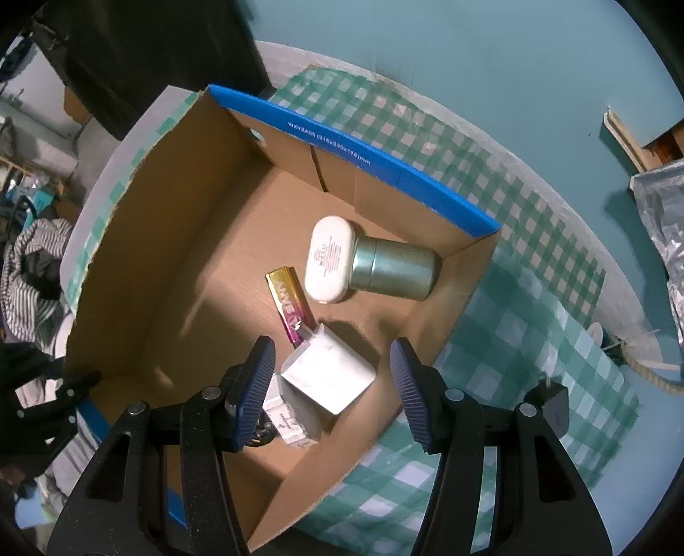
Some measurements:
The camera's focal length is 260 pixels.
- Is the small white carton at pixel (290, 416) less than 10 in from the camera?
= yes
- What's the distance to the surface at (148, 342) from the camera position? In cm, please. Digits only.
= 23.7
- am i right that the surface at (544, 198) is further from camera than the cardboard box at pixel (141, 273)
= yes
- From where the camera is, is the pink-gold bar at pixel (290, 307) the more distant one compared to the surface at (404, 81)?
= no
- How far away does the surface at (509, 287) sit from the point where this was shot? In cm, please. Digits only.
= 21.3
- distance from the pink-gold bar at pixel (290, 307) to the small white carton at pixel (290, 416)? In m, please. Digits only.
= 0.091
